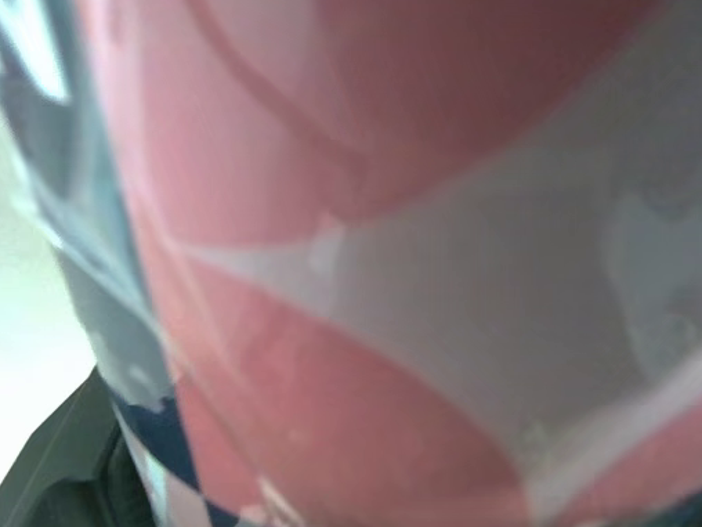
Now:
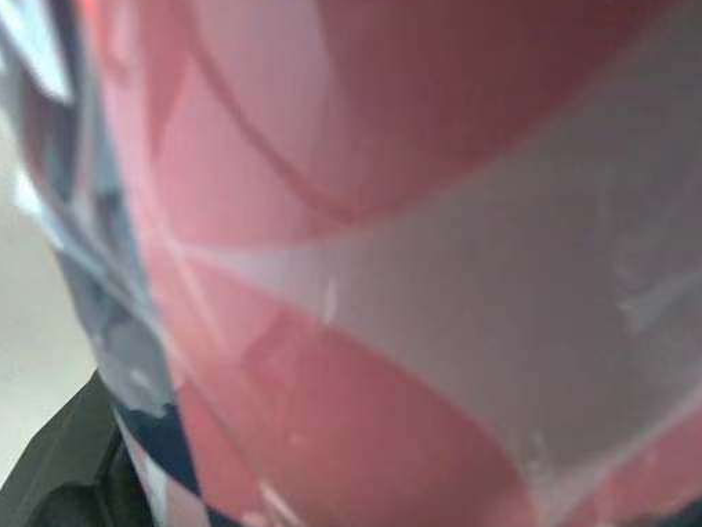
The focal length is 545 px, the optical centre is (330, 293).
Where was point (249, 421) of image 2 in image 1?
moved
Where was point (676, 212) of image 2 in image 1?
out of view
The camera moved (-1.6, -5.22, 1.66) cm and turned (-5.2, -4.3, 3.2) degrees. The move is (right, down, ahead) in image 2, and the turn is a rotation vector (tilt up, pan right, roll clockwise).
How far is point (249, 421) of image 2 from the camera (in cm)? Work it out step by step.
Match in image 1: it moved, so can't triangulate
Estimated depth: about 5.2 cm
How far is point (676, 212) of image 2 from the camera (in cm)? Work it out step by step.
Match in image 1: out of view, so can't triangulate
Estimated depth: about 4.6 cm
